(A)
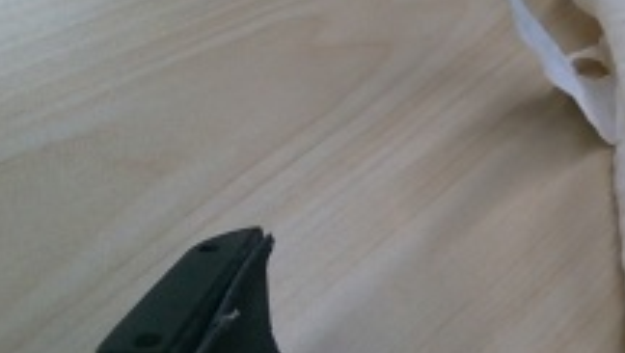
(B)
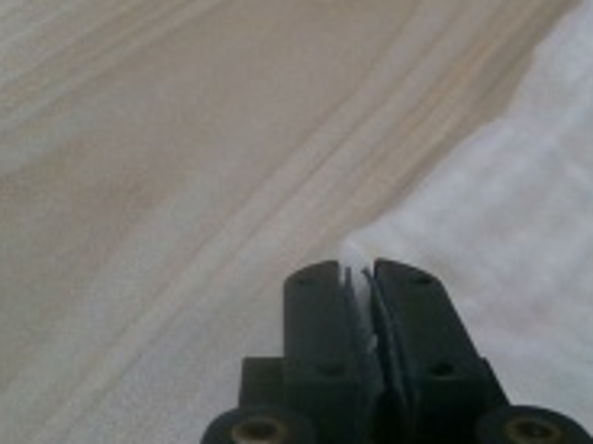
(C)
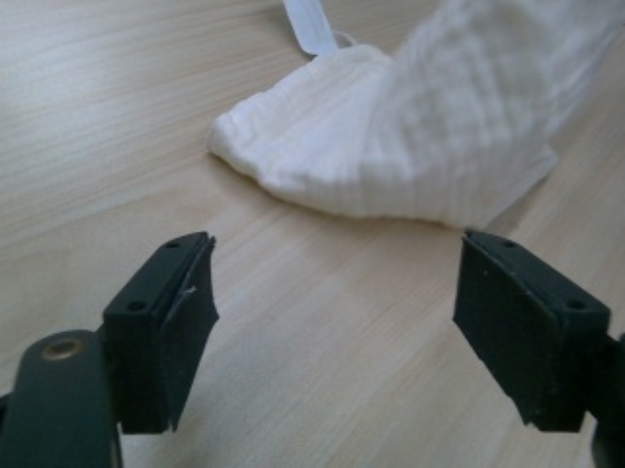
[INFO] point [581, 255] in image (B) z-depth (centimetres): 11.4
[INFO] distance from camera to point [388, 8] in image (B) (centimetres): 16.2
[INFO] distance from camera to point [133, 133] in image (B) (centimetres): 13.4
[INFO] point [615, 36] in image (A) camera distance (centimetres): 18.6
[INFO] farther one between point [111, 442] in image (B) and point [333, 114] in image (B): point [333, 114] in image (B)
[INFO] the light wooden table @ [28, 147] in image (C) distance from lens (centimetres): 16.6
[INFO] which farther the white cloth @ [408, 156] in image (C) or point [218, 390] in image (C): white cloth @ [408, 156] in image (C)
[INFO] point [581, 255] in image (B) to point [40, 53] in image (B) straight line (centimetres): 10.9
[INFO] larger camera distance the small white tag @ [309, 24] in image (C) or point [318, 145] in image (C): small white tag @ [309, 24] in image (C)
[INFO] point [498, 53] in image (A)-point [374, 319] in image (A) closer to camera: point [374, 319] in image (A)
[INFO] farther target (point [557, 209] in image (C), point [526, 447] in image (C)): point [557, 209] in image (C)
